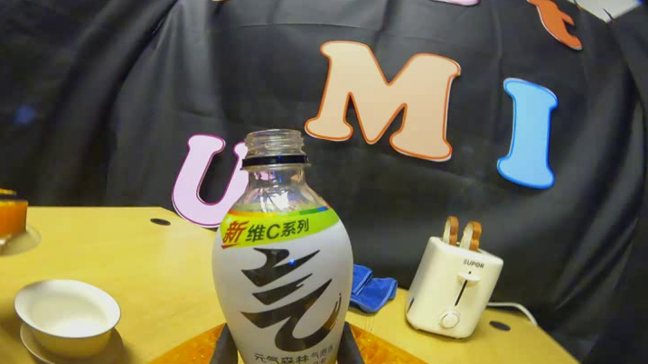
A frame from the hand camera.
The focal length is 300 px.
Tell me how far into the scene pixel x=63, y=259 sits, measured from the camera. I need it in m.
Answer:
0.311 m
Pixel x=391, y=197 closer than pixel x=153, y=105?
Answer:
Yes
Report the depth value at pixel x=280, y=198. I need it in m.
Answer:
0.099 m
